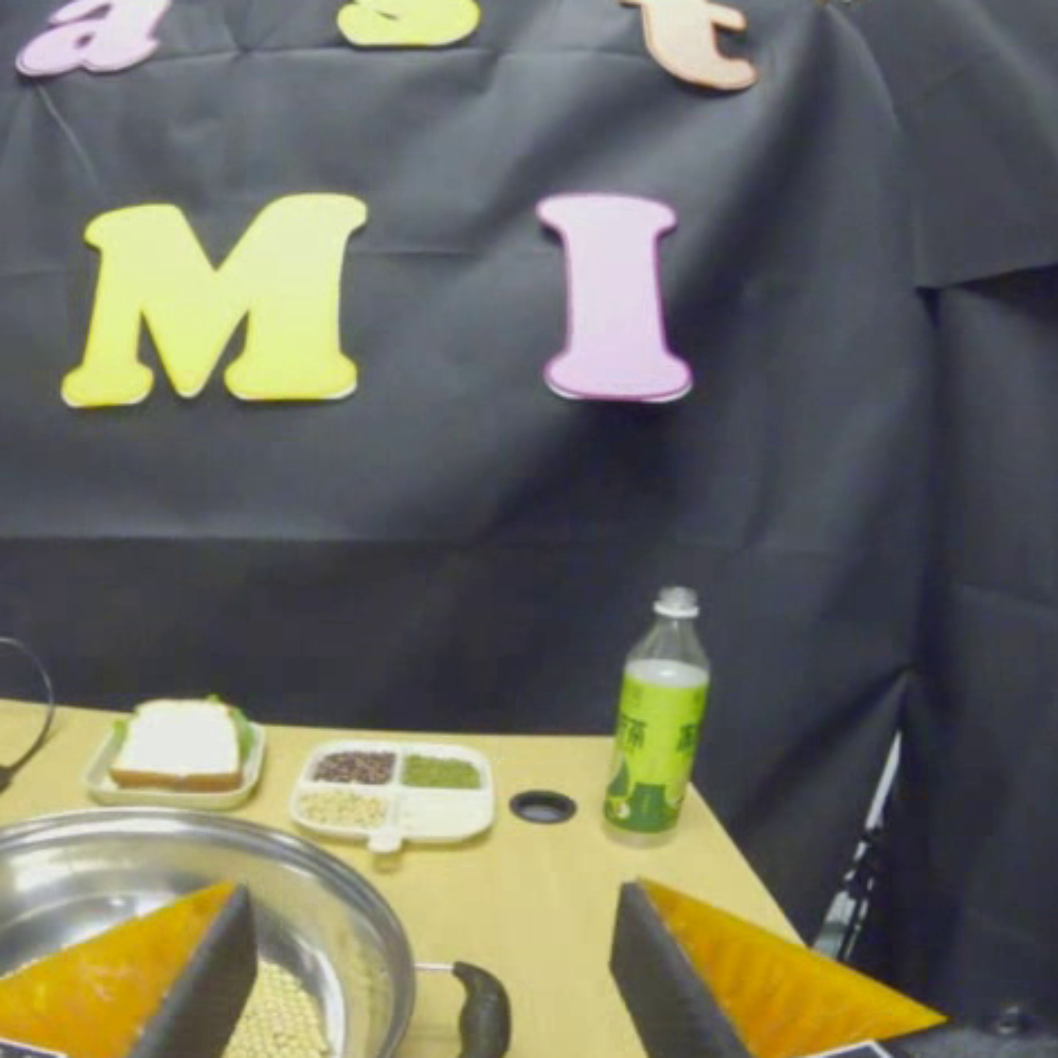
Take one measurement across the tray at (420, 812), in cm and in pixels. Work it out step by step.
Real size ≈ 16.0 cm
Edges: (292, 793), (492, 793)
Size in pixels = 492 - 292 = 200 px
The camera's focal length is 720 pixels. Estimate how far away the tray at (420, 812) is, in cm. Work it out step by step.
Depth = focal length * real size / size in pixels = 720 * 16.0 / 200 = 57.6 cm
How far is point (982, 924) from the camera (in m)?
0.55
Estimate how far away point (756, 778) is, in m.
0.85
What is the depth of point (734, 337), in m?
0.74
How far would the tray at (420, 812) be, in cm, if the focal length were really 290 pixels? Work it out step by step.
Depth = focal length * real size / size in pixels = 290 * 16.0 / 200 = 23.2 cm
